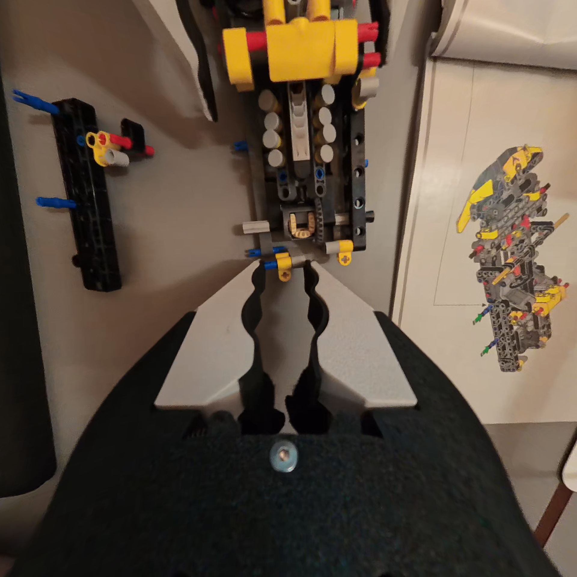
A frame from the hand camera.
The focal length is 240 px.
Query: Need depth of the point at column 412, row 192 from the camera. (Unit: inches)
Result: 6.3 in
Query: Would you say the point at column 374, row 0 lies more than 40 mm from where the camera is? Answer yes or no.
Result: yes
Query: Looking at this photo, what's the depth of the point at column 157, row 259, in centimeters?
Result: 16.2 cm
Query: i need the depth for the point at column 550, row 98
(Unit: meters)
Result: 0.151 m
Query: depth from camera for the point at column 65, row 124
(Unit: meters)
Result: 0.132 m
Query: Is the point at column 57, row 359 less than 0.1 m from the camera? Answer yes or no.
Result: no
